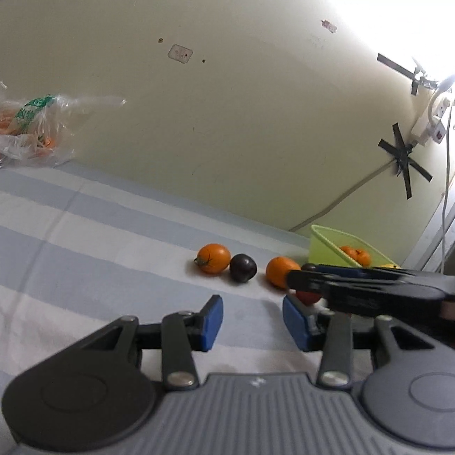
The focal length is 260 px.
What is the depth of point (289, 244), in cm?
43.5
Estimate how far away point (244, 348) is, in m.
0.176
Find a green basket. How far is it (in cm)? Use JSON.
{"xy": [326, 240], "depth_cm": 33.3}
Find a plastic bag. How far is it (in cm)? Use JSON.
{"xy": [46, 128], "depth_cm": 25.0}
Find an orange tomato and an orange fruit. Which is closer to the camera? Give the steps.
Orange tomato: pixel (213, 258), depth: about 23.5 cm
Orange fruit: pixel (279, 266), depth: about 26.7 cm
Depths: 23.5 < 26.7
Closer: orange tomato
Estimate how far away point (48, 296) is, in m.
0.125
